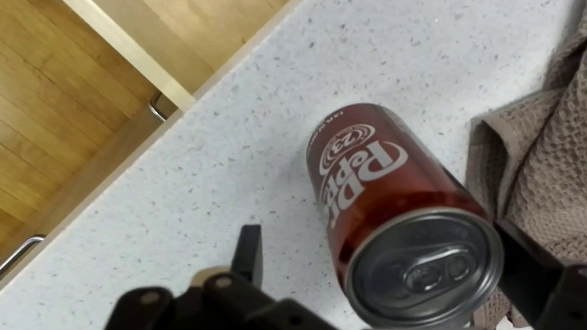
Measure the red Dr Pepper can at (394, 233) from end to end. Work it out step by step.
True size ≈ 10.6 cm
Endpoints: (309, 141), (471, 316)
Apparent size = √((471 - 309)² + (316 - 141)²) = 238 px
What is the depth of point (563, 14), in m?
0.21
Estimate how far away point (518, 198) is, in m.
0.23
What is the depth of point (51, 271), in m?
0.25
